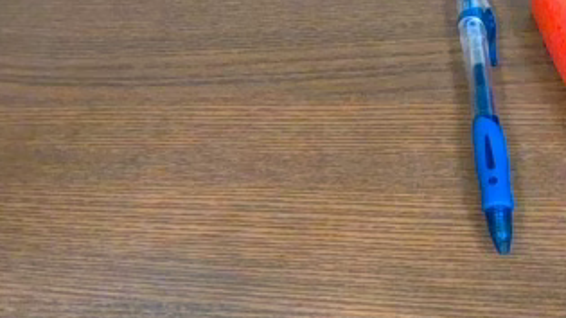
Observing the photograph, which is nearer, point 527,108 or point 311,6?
point 527,108

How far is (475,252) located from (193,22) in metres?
0.182

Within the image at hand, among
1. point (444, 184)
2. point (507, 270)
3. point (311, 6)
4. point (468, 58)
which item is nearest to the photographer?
point (507, 270)

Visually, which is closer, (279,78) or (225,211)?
(225,211)

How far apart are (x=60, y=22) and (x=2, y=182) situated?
0.103 m

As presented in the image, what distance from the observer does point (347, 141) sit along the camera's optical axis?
0.247 m

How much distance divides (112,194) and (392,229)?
0.119 meters

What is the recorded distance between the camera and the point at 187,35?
300mm

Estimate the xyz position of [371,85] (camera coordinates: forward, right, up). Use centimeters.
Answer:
(26.2, 3.9, 3.3)

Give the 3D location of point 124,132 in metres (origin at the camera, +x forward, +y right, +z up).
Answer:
(0.269, -0.073, 0.012)

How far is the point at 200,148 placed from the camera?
257 millimetres

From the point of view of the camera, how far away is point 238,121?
262mm

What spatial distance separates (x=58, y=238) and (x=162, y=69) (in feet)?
0.316

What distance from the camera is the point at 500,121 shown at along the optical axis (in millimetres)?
241

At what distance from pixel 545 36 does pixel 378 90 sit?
2.93 inches

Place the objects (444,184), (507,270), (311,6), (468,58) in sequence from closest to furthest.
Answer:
(507,270) → (444,184) → (468,58) → (311,6)

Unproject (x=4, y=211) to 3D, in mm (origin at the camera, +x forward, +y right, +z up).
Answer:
(254, -122, -23)

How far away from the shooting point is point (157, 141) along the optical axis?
0.263 metres

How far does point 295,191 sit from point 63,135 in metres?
0.116

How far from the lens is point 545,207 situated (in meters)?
0.216

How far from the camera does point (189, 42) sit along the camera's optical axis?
296mm

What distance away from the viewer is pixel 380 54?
272 mm

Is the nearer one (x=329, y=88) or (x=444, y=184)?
(x=444, y=184)
